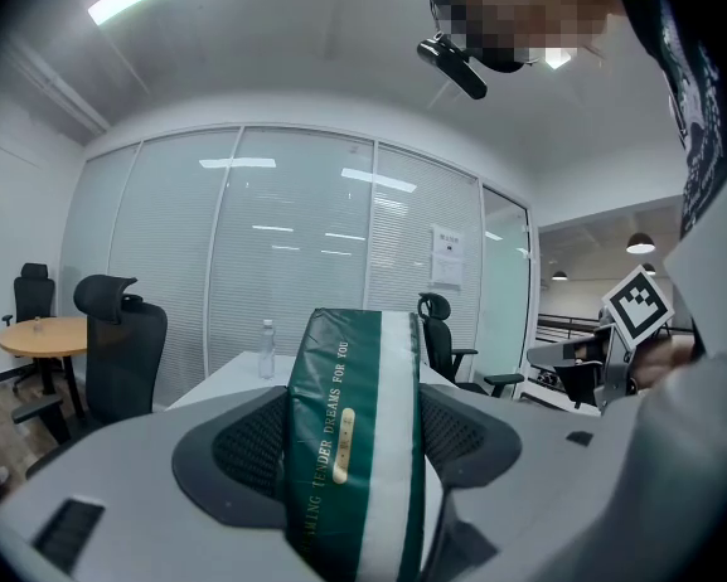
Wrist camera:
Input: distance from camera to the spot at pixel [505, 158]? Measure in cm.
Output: 177
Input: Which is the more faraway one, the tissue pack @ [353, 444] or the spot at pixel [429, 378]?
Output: spot at pixel [429, 378]
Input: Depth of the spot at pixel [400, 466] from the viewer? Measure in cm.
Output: 6
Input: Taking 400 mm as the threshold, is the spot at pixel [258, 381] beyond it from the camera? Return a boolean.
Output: True
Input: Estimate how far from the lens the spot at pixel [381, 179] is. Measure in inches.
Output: 53
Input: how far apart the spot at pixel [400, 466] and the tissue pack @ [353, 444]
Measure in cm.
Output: 2
